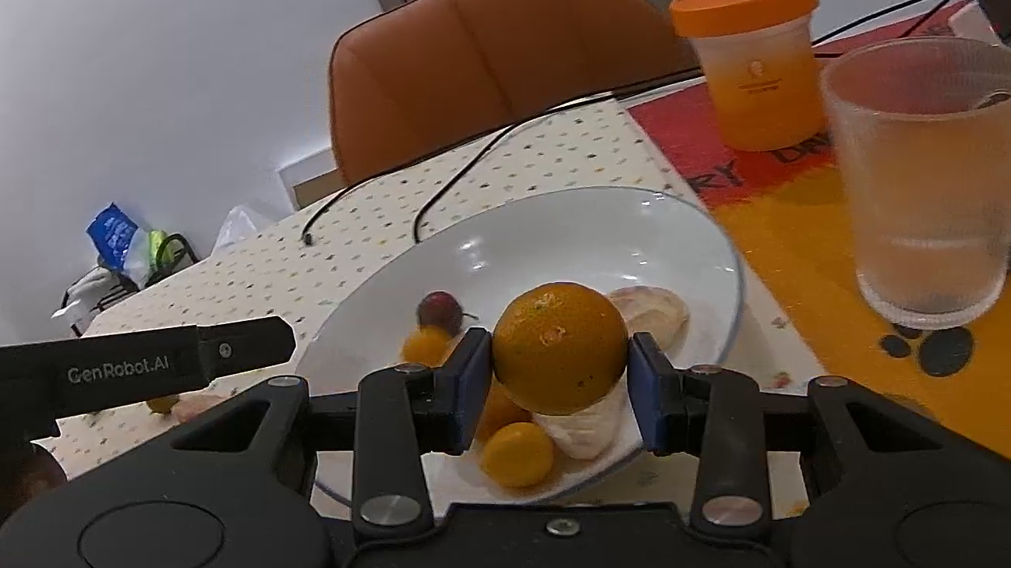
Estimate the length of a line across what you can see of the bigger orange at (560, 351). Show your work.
Actual span ≈ 3.1 cm
Edge pixels: (560, 282), (560, 414)
Apparent span = 414 − 282 = 132 px
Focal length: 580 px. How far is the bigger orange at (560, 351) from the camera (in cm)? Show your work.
Depth = focal length × actual span ÷ apparent span = 580 × 3.1 ÷ 132 = 13.6 cm
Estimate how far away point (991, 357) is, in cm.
17.2
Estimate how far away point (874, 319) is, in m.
0.216
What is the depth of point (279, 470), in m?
0.064
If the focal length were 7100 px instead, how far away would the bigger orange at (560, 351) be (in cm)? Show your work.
Depth = focal length × actual span ÷ apparent span = 7100 × 3.1 ÷ 132 = 166.7 cm
